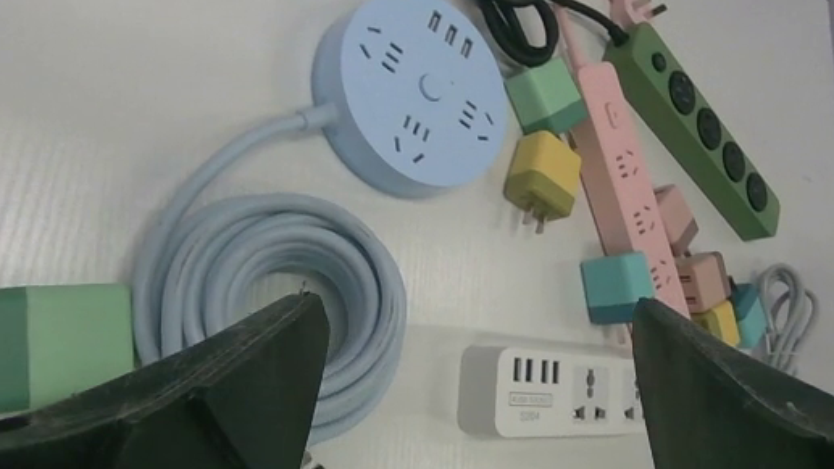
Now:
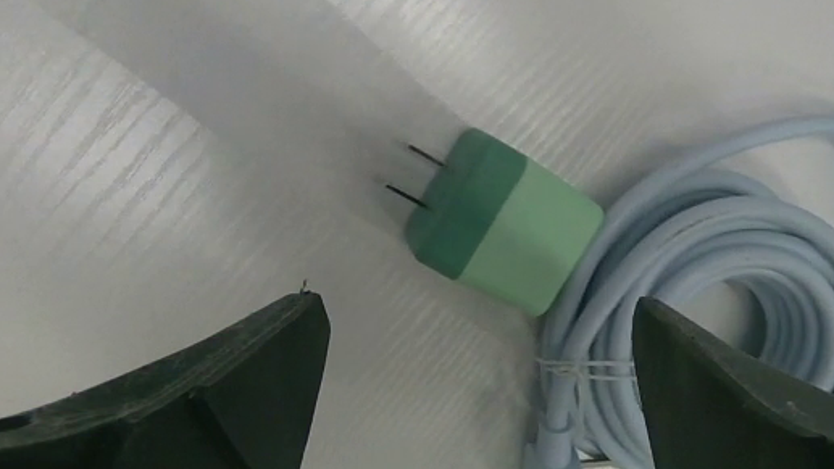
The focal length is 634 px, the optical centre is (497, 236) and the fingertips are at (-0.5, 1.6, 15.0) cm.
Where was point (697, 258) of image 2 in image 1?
[214, 271]
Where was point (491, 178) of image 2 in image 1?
[2, 329]
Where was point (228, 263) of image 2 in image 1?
out of view
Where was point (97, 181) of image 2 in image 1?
out of view
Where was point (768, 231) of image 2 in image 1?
[253, 222]
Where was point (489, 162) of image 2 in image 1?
out of view
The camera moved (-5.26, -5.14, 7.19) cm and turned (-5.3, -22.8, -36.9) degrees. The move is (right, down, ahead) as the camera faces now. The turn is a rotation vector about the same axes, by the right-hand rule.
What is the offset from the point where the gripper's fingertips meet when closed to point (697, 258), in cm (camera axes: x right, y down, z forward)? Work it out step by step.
Same point in image 1: (214, 271)
Lens distortion: small
Corrected for the turn = (214, 271) rotated by (5.3, 22.8, 36.9) degrees = (516, 127)
Disparity in x = 516 - 697 = -181 px
Pixels from centre = 516 - 497 = 19 px
Depth = (focal length * move right - pixels from centre * move ahead) / disparity = (634 * (-5.26) - 19 * 7.19) / (-181) = (-3334.84 - 136.61) / (-181) = -3471.45 / (-181) = 19.2 cm
Right of the camera = (x - centre x) * depth / focal length = (697 - 497) * 19.2 / 634 = 6.1 cm
Down from the camera = (y - centre y) * depth / focal length = (258 - 236) * 19.2 / 634 = 0.7 cm
Offset = (right, down, depth) - fingertips = (6.1, 0.7, 19.2) - (-0.5, 1.6, 15.0) = (6.6, -0.9, 4.2) cm
Would the fingertips close on that exact spot? no
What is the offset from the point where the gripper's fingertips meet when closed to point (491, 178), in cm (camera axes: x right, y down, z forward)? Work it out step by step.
Same point in image 1: (2, 329)
Lens distortion: small
Corrected for the turn = (2, 329) rotated by (5.3, 22.8, 36.9) degrees = (360, 72)
Disparity in x = 360 - 491 = -131 px
Pixels from centre = 360 - 497 = -137 px
Depth = (focal length * move right - pixels from centre * move ahead) / disparity = (634 * (-5.26) - (-137) * 7.19) / (-131) = (-3334.84 - (-985.03)) / (-131) = -2349.81 / (-131) = 17.9 cm
Right of the camera = (x - centre x) * depth / focal length = (491 - 497) * 17.9 / 634 = -0.2 cm
Down from the camera = (y - centre y) * depth / focal length = (178 - 236) * 17.9 / 634 = -1.6 cm
Offset = (right, down, depth) - fingertips = (-0.2, -1.6, 17.9) - (-0.5, 1.6, 15.0) = (0.3, -3.2, 2.9) cm
Would the fingertips close on that exact spot? no
